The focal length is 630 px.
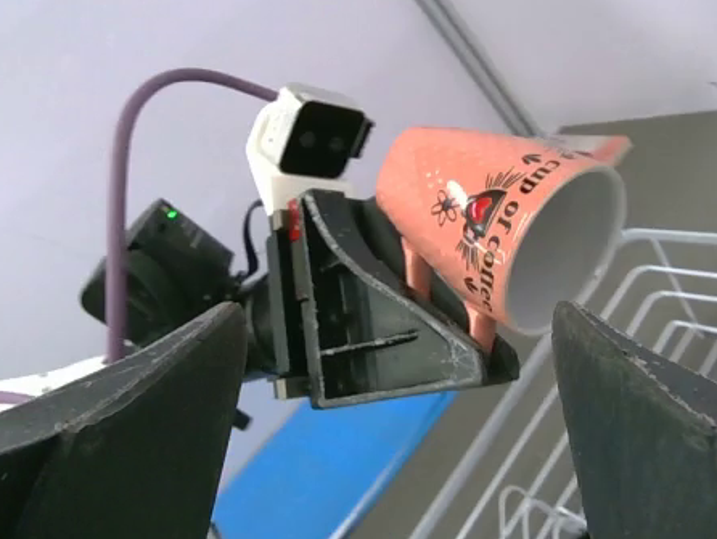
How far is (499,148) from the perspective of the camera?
22.7 centimetres

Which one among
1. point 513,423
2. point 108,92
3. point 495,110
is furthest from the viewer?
point 495,110

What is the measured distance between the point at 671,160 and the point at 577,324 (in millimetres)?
686

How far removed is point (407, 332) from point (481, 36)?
0.776 metres

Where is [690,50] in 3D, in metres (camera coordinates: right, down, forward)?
(0.385, -0.253, 0.681)

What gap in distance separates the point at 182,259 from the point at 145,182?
48.7 cm

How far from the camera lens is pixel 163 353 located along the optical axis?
11.1 cm

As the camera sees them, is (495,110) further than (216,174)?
Yes

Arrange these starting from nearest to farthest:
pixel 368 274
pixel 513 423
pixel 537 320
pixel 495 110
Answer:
1. pixel 537 320
2. pixel 368 274
3. pixel 513 423
4. pixel 495 110

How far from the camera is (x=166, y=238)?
0.333 metres

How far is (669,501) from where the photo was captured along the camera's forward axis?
3.22 inches

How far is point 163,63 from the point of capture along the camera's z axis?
0.771 m

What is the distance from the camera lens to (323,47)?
854mm

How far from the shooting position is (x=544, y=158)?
0.698 feet

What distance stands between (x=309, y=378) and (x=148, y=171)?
574 millimetres

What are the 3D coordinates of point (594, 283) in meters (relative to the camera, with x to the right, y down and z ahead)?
(0.094, 0.006, 0.245)

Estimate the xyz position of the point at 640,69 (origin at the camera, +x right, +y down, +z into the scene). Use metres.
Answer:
(0.358, -0.253, 0.756)

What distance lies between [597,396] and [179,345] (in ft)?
0.247

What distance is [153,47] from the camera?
2.509 ft

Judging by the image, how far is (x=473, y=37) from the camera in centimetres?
92.4

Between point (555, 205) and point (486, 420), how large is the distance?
0.447m

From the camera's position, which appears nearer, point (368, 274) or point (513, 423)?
point (368, 274)
